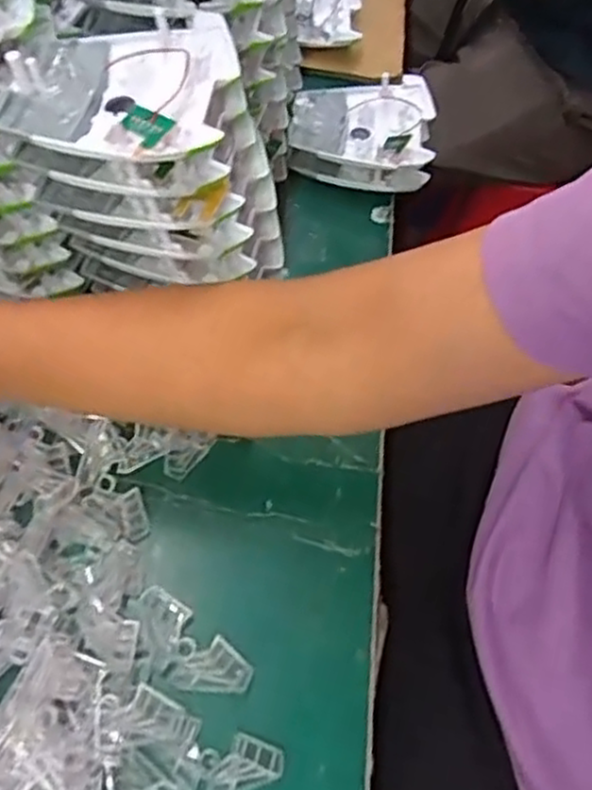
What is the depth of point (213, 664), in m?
0.36
